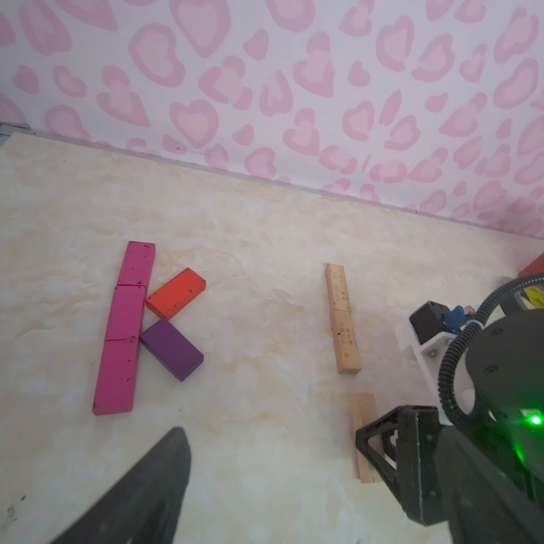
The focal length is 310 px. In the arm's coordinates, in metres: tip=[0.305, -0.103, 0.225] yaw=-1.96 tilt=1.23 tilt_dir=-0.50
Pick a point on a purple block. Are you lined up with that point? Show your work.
Purple block: at (171, 348)
Where the gripper would land if lowered straight down: (230, 522)
Error right in the picture ≈ -0.083 m
Error up in the picture ≈ 0.125 m
Picture right, in the arm's axes = (cos(yaw), sin(yaw)) = (cos(-1.96), sin(-1.96)) = (-0.379, -0.925)
Picture up, in the arm's axes = (-sin(yaw), cos(yaw)) = (0.925, -0.379)
Move = error right × picture right + error up × picture up = -0.083 × (-0.379, -0.925) + 0.125 × (0.925, -0.379) = (0.147, 0.029) m
New position = tip + move = (0.305, -0.103) + (0.147, 0.029) = (0.452, -0.074) m
Length of the move = √(0.147² + 0.029²) = 0.150 m
Lined up (within 0.02 m)? 0.150 ≥ 0.02, so no
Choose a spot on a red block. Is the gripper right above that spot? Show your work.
Red block: at (176, 291)
Where the gripper would land if lowered straight down: (230, 522)
Error right in the picture ≈ -0.096 m
Error up in the picture ≈ 0.187 m
Picture right, in the arm's axes = (cos(yaw), sin(yaw)) = (cos(-1.96), sin(-1.96)) = (-0.379, -0.925)
Picture up, in the arm's axes = (-sin(yaw), cos(yaw)) = (0.925, -0.379)
Move = error right × picture right + error up × picture up = -0.096 × (-0.379, -0.925) + 0.187 × (0.925, -0.379) = (0.209, 0.018) m
New position = tip + move = (0.305, -0.103) + (0.209, 0.018) = (0.514, -0.085) m
Length of the move = √(0.209² + 0.018²) = 0.210 m
Lined up (within 0.02 m)? 0.210 ≥ 0.02, so no
